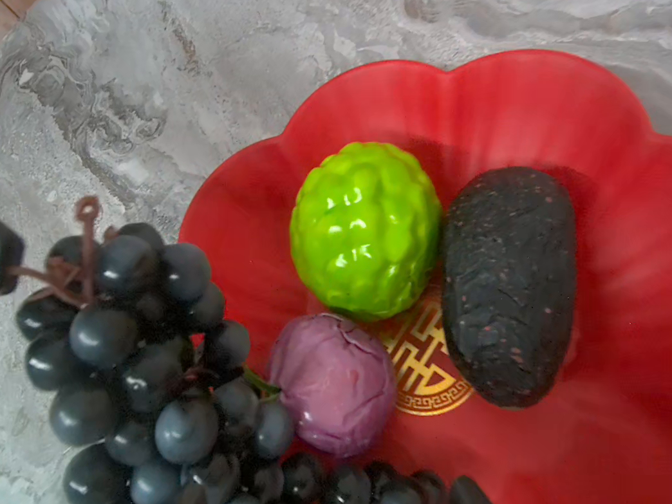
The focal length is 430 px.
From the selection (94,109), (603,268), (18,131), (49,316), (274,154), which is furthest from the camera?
(18,131)

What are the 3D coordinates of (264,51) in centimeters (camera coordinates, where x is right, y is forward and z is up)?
(-5.6, 33.4, 14.5)

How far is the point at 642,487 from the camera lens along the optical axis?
0.153 m

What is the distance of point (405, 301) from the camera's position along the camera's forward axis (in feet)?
0.612

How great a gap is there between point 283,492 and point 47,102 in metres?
0.419

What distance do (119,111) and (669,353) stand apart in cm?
39.7

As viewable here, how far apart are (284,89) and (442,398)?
0.734 ft

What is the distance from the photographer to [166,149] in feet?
1.068

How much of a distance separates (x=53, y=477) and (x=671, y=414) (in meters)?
0.306

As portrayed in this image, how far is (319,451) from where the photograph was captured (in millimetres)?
167

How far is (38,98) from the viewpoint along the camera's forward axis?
1.356ft

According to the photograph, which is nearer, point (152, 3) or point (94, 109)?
point (94, 109)

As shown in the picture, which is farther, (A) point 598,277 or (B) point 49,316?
(A) point 598,277

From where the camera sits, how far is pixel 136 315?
13.6cm

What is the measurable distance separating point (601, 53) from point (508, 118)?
0.089 metres

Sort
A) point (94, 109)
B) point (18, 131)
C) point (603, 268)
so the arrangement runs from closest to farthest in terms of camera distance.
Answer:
point (603, 268) < point (94, 109) < point (18, 131)

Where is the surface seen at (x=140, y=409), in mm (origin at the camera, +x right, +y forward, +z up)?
(-61, 131, -46)

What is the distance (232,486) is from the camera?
0.457 feet

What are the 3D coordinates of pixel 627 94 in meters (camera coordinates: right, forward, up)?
(0.115, 0.175, 0.058)

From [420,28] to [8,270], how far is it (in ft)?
0.899

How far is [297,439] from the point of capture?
166mm

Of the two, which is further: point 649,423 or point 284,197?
point 284,197

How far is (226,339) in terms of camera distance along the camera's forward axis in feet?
0.510
